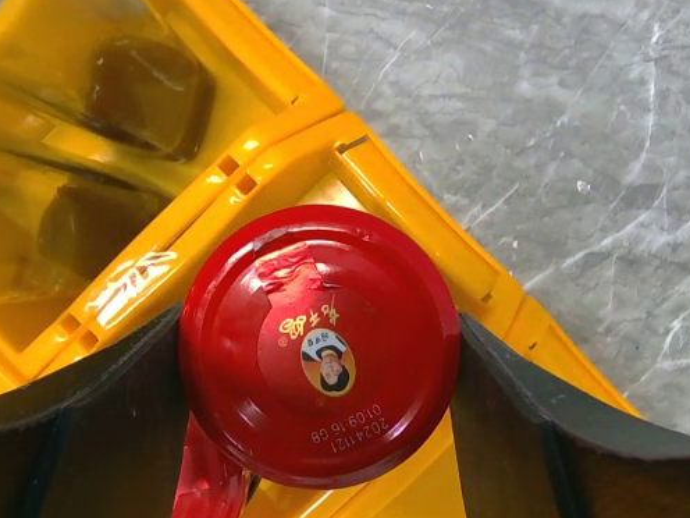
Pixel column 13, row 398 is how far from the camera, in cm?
8.3 cm
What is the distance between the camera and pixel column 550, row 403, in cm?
8.5 cm
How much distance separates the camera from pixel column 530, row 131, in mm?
283 mm
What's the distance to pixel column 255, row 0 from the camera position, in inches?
11.4 in
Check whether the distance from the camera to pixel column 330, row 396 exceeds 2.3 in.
yes
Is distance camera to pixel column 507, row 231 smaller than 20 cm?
no
